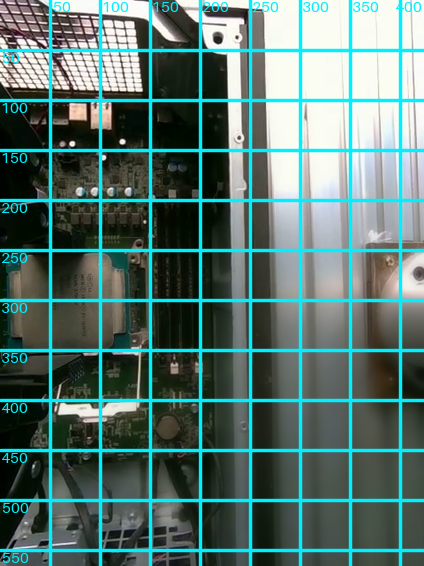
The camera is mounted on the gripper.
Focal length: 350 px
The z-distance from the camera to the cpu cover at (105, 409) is 254 mm.
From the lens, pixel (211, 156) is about 305 mm away.
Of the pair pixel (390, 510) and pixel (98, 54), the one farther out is pixel (390, 510).
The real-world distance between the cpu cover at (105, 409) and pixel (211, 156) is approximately 223 mm.
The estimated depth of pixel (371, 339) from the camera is 337 mm.
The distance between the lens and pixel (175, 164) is 308 mm.
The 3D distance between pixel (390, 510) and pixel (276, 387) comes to 169 mm.
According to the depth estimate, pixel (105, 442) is 303 mm from the camera.
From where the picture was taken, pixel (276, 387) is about 329 mm away.
